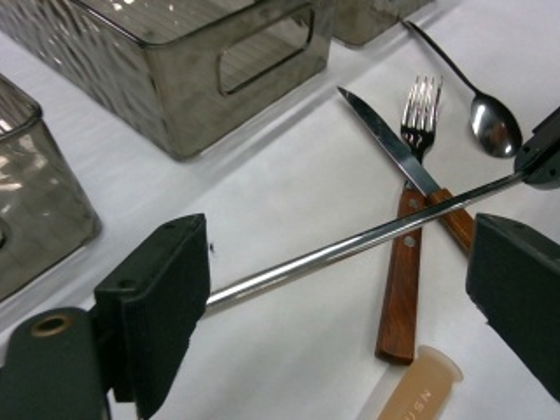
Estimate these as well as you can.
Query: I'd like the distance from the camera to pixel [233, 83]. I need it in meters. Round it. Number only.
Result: 0.28
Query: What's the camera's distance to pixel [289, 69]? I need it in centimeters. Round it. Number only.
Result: 26
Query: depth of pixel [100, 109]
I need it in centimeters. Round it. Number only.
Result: 26
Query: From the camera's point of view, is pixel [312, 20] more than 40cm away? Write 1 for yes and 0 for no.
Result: 0
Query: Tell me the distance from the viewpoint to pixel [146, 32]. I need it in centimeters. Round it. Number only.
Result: 32
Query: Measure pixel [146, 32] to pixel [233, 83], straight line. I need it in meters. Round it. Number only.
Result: 0.10
